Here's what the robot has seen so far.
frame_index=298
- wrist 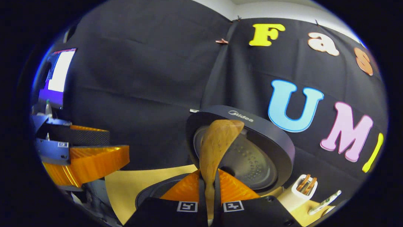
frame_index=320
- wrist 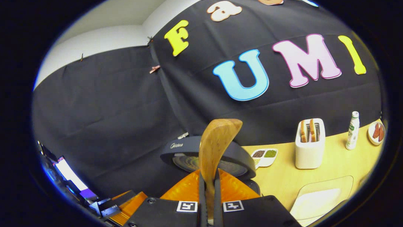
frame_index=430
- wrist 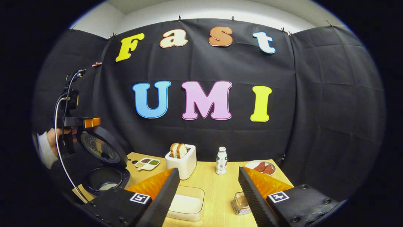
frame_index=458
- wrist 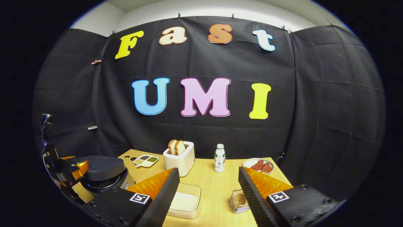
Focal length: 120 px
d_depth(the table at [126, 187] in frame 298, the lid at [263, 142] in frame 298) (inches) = 10.0
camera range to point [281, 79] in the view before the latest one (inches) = 32.2
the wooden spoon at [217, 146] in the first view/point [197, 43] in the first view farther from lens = point [197, 43] in the first view
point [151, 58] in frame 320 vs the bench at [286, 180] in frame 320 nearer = bench at [286, 180] in frame 320
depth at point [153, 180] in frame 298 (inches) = 20.2
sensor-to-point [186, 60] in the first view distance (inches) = 33.8
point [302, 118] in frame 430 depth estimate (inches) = 29.5
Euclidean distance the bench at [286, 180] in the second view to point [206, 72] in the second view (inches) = 32.3
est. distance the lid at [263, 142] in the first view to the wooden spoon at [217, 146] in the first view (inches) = 2.3
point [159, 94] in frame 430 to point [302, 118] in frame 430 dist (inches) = 47.0
